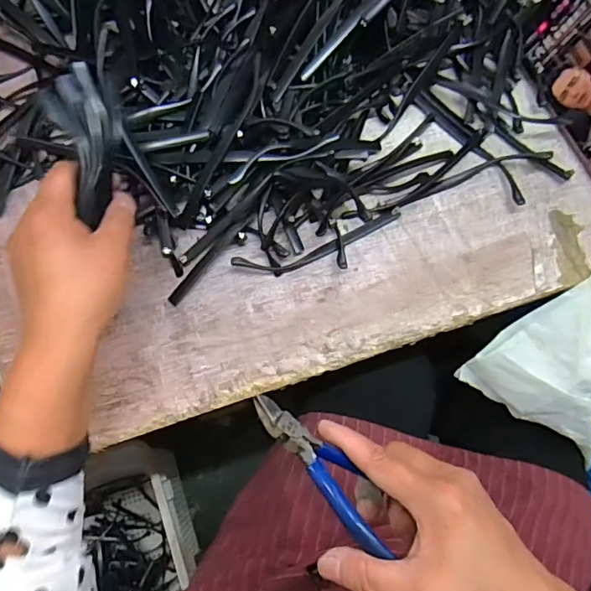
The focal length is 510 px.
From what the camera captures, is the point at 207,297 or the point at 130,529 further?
the point at 130,529

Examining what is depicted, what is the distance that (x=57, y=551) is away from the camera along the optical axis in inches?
10.63

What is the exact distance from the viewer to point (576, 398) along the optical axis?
45.0 centimetres

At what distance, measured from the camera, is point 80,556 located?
28.0 centimetres

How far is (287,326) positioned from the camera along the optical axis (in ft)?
1.266

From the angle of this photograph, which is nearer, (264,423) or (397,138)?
(264,423)

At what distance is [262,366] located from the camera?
0.376 metres

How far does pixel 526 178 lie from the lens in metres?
0.436

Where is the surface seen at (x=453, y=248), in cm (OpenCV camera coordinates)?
(12.2, -3.6, 41.4)

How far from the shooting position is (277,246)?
1.295ft

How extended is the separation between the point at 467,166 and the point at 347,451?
0.860 feet

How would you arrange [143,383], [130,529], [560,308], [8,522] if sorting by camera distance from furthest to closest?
[130,529] → [560,308] → [143,383] → [8,522]

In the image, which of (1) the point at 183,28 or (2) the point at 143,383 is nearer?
(2) the point at 143,383

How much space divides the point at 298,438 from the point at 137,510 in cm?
86.2

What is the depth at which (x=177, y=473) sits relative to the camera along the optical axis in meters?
1.003

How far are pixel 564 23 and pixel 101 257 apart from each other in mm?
393

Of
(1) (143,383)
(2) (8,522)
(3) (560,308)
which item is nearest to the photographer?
(2) (8,522)

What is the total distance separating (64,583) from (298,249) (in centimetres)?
26.4

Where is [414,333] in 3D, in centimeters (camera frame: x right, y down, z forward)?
(8.7, 2.9, 39.2)

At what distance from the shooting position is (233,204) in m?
0.397

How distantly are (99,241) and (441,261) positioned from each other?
0.255m

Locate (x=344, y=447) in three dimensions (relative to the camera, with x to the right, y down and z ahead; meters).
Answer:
(0.027, 0.087, 0.296)

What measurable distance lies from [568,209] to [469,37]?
16.6 cm
